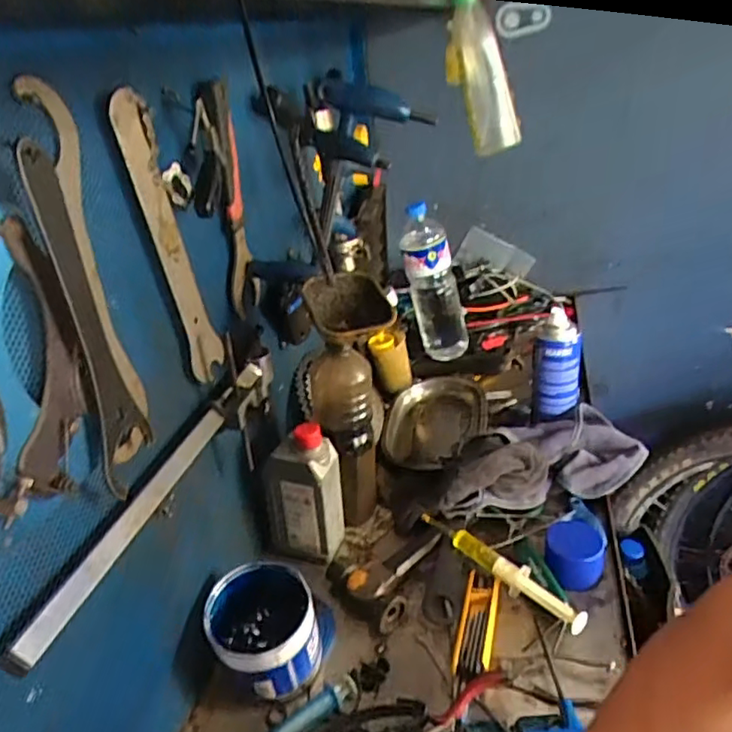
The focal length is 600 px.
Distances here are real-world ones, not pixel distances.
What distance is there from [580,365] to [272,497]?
1.493ft

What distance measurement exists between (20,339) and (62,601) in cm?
17.1

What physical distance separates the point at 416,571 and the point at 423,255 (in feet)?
1.589

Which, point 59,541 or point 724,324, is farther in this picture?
point 724,324

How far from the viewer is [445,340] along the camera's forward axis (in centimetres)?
110.7

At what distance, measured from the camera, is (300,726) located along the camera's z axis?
0.554 meters

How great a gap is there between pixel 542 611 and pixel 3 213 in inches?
23.19

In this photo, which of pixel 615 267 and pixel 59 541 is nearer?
pixel 59 541

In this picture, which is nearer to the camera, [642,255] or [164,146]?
[164,146]

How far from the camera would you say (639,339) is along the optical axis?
1.303 meters

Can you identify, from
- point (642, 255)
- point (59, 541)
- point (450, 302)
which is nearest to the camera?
point (59, 541)

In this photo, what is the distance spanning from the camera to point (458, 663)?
0.572 meters

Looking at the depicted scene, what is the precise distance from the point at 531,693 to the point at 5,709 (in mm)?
441

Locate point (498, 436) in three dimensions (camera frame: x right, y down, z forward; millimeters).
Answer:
(178, 95, 801)

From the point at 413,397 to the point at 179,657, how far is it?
1.799 feet

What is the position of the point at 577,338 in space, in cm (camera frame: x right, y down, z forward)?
(28.7, -3.7, 80.9)

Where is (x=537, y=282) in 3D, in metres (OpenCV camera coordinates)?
(0.373, -0.180, 1.292)

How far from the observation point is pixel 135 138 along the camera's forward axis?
47.5cm

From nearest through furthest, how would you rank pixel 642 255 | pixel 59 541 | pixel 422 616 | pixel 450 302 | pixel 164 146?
1. pixel 59 541
2. pixel 164 146
3. pixel 422 616
4. pixel 450 302
5. pixel 642 255

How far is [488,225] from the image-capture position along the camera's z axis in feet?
4.165

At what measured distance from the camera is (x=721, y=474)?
1256 mm

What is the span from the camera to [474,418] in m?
0.923

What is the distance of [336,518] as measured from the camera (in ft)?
2.373
